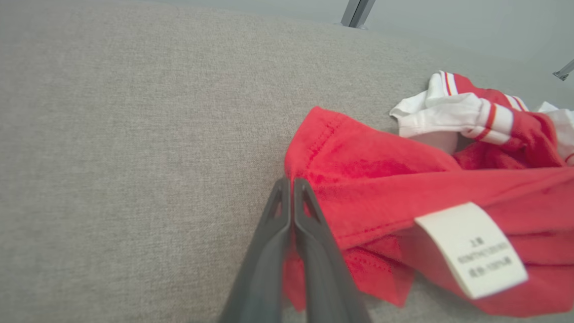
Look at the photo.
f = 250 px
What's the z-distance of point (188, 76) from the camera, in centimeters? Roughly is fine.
19 cm

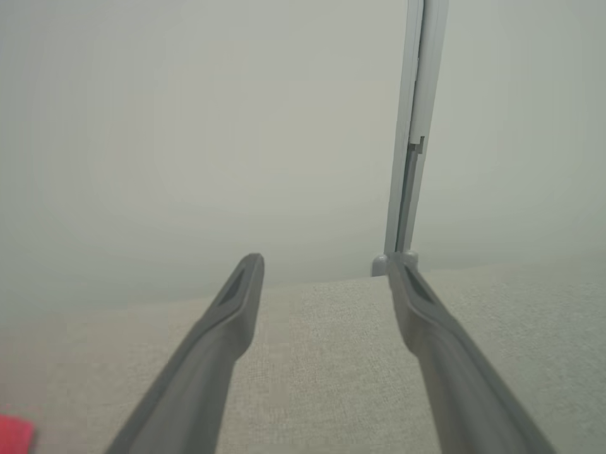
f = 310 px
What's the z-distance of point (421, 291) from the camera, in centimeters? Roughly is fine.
9 cm

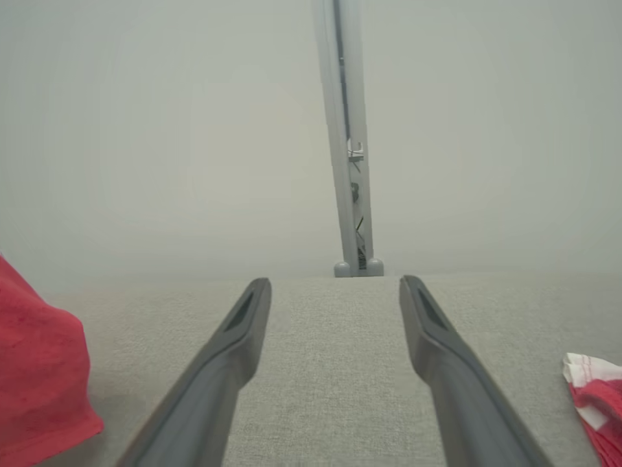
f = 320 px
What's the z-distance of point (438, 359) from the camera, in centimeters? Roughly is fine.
7 cm

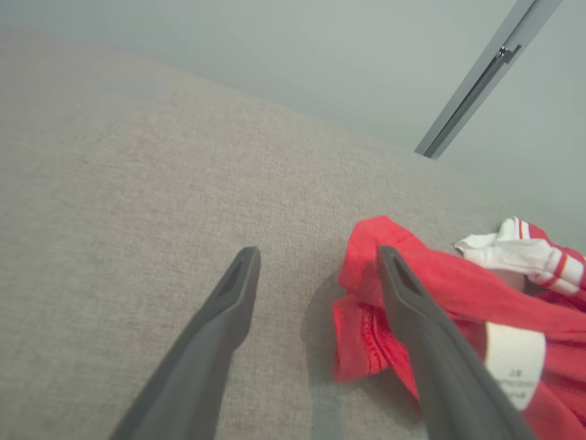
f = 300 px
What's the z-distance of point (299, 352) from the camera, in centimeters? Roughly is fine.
14 cm

